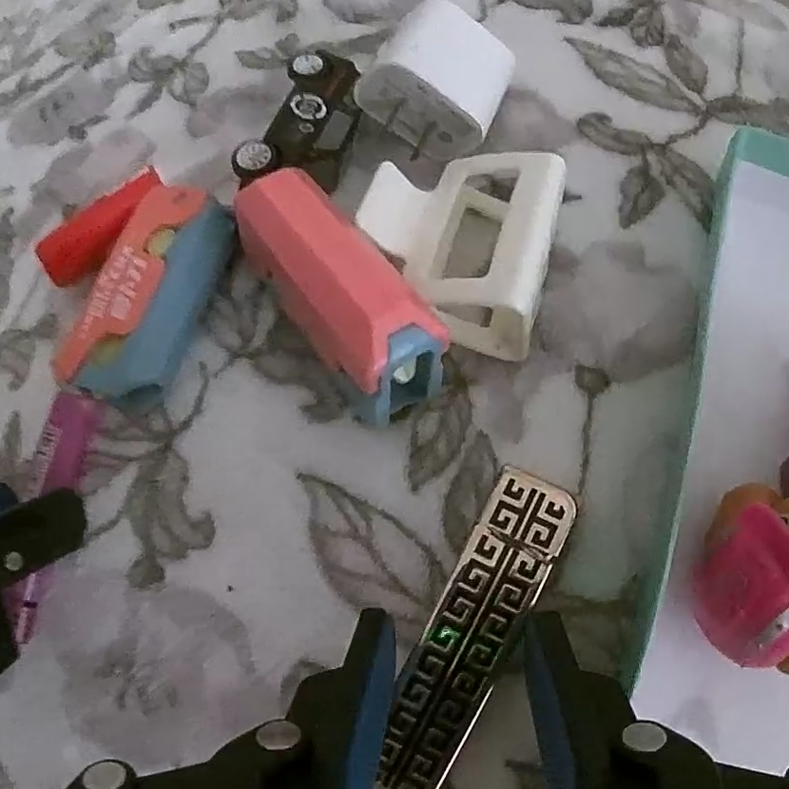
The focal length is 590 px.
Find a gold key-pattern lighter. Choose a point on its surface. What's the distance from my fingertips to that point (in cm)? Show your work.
Where the fingertips would meet: pixel (459, 633), depth ≈ 12.9 cm
Gold key-pattern lighter: pixel (488, 638), depth ≈ 13.1 cm
Ahead = object depth - fingertip depth = 13.1 - 12.9 = 0.2 cm
Right of the fingertips ≈ 0.7 cm
Down from the fingertips ≈ 0.2 cm
Straight-line distance = √(ahead² + right² + down²) = √(0.2² + 0.7² + 0.2²) = 0.8 cm
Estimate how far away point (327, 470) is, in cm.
15.0
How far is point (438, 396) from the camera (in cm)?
15.2
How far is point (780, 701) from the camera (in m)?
0.124
